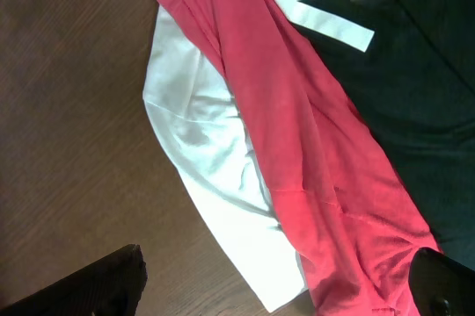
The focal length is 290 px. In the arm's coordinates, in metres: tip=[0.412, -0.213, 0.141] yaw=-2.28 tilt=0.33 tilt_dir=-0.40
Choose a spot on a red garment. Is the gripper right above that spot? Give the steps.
Red garment: at (354, 226)
Where the gripper would land: (295, 182)
Error right in the image ≈ 0.048 m
Error up in the image ≈ -0.036 m
Image right, in the arm's axes = (cos(yaw), sin(yaw)) = (cos(-2.28), sin(-2.28)) = (-0.651, -0.759)
Image up, in the arm's axes = (-sin(yaw), cos(yaw)) = (0.759, -0.651)
Move = error right × image right + error up × image up = 0.048 × (-0.651, -0.759) + (-0.036) × (0.759, -0.651) = (-0.059, -0.013) m
Goal = tip + move = (0.412, -0.213) + (-0.059, -0.013) = (0.353, -0.226) m
Distance to move = √((-0.059)² + (-0.013)²) = 0.060 m
Lined up (within 0.02 m)? 0.060 ≥ 0.02, so no
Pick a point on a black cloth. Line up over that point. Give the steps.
Black cloth: at (450, 83)
Where the gripper would land: (295, 182)
Error right in the image ≈ 0.108 m
Error up in the image ≈ 0.073 m
Image right, in the arm's axes = (cos(yaw), sin(yaw)) = (cos(-2.28), sin(-2.28)) = (-0.651, -0.759)
Image up, in the arm's axes = (-sin(yaw), cos(yaw)) = (0.759, -0.651)
Move = error right × image right + error up × image up = 0.108 × (-0.651, -0.759) + 0.073 × (0.759, -0.651) = (-0.015, -0.129) m
Goal = tip + move = (0.412, -0.213) + (-0.015, -0.129) = (0.397, -0.342) m
Distance to move = √((-0.015)² + (-0.129)²) = 0.130 m
Lined up already (within 0.02 m)? 0.130 ≥ 0.02, so no
